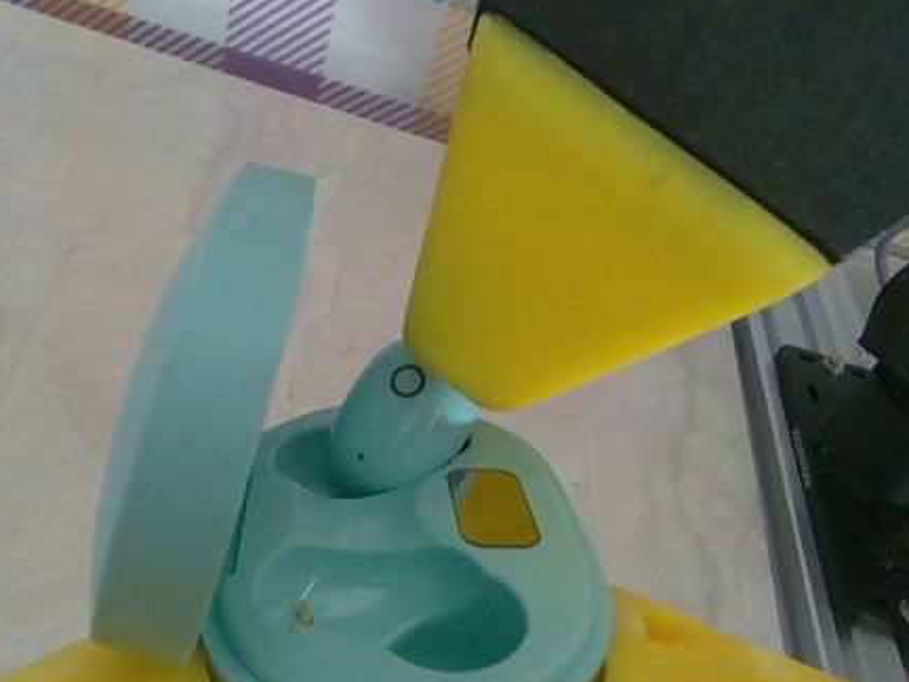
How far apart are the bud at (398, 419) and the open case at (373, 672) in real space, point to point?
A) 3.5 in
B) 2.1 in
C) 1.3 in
C) 1.3 in
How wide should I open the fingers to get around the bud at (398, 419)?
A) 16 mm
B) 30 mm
A) 16 mm
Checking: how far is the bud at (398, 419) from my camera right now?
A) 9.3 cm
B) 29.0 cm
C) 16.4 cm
A) 9.3 cm
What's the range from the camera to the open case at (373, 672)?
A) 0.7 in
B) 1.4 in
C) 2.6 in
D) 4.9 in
C) 2.6 in
